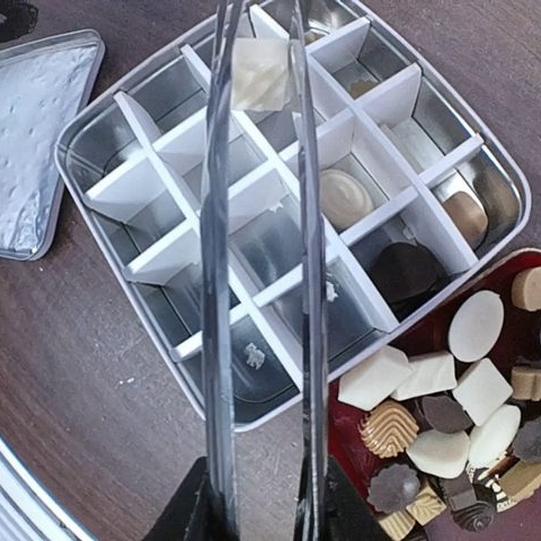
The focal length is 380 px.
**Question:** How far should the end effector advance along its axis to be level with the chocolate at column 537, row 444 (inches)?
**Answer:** Approx. 1.7 in.

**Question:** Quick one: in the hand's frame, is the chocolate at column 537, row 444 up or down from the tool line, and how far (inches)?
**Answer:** Down: 2.6 in.

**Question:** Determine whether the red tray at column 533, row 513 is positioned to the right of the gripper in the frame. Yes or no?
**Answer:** Yes.

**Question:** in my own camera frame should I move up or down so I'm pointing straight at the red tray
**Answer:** Down.

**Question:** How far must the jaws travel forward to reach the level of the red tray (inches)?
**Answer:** Approx. 1.1 in.

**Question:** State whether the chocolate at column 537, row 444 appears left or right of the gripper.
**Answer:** Right.

